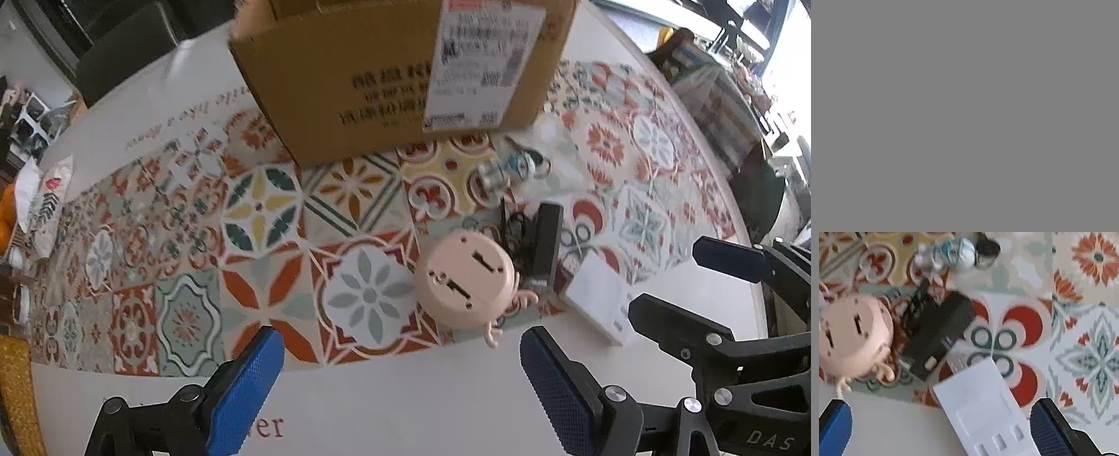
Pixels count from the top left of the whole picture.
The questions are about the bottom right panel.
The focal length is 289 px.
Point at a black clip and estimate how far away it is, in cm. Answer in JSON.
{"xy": [918, 303], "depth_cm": 23.0}
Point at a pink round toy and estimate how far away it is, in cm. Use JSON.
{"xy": [855, 338], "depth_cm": 20.0}
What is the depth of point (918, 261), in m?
0.24
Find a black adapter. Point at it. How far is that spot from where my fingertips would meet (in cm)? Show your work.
Where the fingertips would meet: pixel (943, 407), depth ≈ 12.9 cm
Black adapter: pixel (939, 336), depth ≈ 19.9 cm
Ahead = object depth - fingertip depth = 19.9 - 12.9 = 7.0 cm
Right of the fingertips ≈ -0.2 cm
Down from the fingertips ≈ -3.1 cm
Distance = sqrt(ahead^2 + right^2 + down^2) = sqrt(7.0^2 + (-0.2)^2 + (-3.1)^2) = 7.7 cm
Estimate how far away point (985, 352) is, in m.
0.22
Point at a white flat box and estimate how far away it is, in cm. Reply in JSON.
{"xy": [985, 418], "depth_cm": 18.6}
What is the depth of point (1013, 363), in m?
0.21
